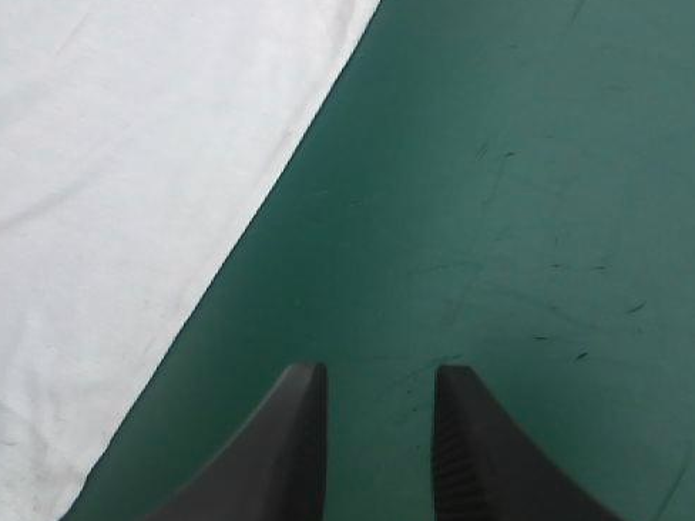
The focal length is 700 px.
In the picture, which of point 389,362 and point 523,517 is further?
point 389,362

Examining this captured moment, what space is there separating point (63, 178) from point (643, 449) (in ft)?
1.08

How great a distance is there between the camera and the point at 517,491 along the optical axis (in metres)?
0.08

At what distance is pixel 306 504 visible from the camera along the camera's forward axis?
10.2 centimetres

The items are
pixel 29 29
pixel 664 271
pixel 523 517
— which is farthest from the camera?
pixel 29 29

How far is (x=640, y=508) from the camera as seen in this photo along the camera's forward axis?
0.989 ft

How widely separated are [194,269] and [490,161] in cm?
16.3

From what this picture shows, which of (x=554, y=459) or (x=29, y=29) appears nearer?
(x=554, y=459)

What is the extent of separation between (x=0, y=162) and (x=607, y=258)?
0.34m

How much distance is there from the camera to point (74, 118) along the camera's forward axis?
0.41 metres

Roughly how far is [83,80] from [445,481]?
1.220 ft

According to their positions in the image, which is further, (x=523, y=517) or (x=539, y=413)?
(x=539, y=413)

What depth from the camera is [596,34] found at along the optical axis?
1.105 feet

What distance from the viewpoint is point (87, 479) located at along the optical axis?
37.1cm

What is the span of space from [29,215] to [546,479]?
382mm

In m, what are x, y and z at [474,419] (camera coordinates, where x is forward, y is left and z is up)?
(0.098, -0.018, -0.022)

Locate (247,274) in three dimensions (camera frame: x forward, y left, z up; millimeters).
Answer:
(365, 52, -7)

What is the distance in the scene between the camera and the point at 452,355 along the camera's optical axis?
332 mm

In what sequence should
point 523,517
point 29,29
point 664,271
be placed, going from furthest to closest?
point 29,29 → point 664,271 → point 523,517

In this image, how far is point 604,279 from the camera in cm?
31.9

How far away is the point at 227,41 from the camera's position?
39.0cm

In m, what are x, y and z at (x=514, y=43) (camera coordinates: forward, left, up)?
(0.347, -0.084, 0.109)

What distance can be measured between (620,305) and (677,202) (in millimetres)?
54
